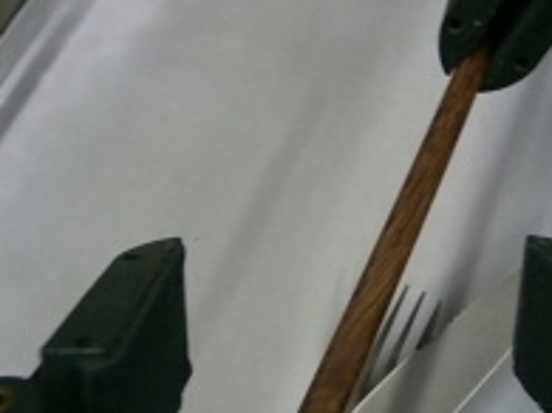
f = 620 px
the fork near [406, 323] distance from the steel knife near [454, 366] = 28 mm
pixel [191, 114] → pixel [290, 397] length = 108 mm
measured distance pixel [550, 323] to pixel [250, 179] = 142 mm
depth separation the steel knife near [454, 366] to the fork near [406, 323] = 26 mm
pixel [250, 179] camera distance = 218 mm
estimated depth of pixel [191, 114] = 229 mm
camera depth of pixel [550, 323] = 87 mm
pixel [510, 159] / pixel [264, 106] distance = 92 mm
